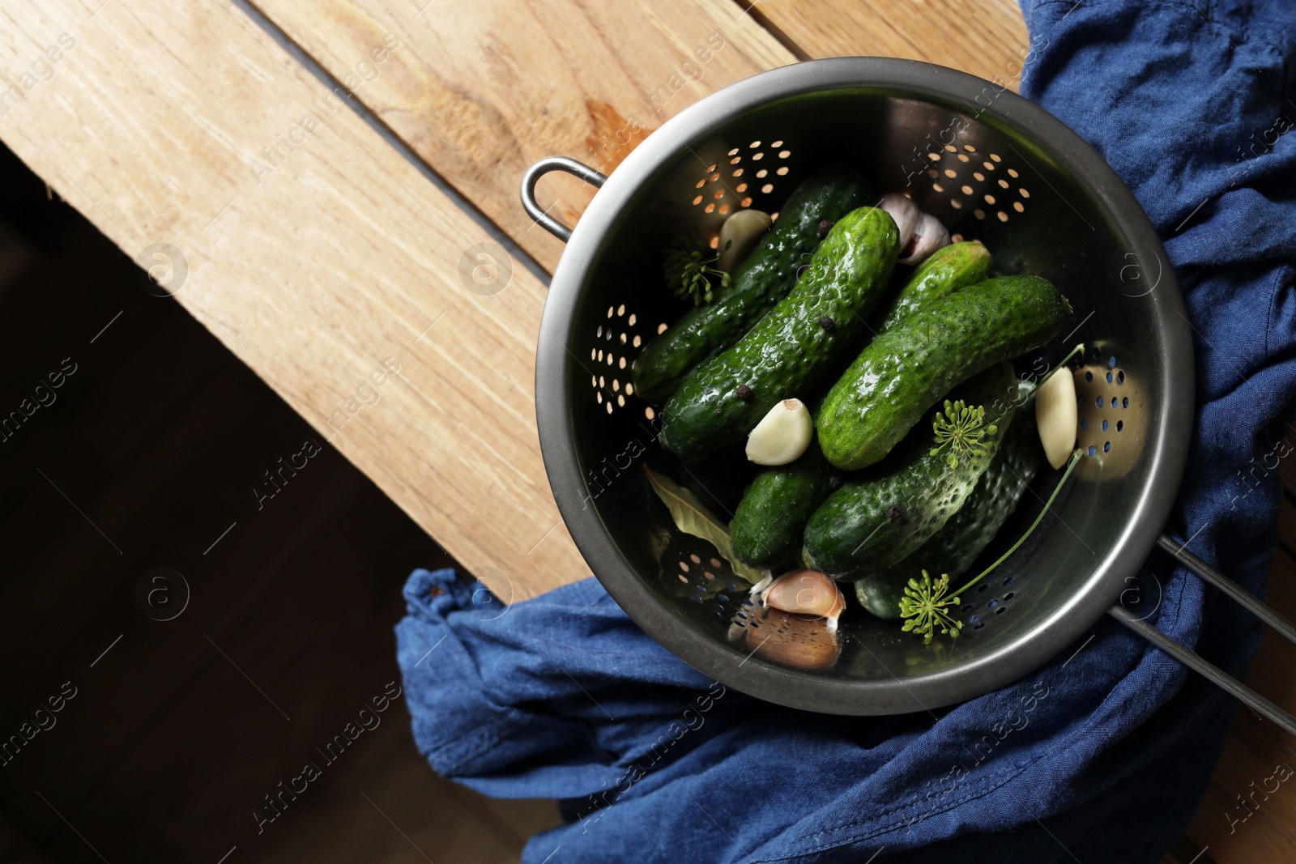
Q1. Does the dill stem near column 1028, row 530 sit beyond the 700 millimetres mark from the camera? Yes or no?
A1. no

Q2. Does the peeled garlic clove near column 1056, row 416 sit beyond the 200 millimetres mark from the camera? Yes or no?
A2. yes

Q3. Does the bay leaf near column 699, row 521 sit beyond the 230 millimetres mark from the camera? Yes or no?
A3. yes

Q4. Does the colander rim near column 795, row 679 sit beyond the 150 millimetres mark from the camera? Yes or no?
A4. yes

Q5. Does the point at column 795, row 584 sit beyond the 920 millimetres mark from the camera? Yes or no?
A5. no

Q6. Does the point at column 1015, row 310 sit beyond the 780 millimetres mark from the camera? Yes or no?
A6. no

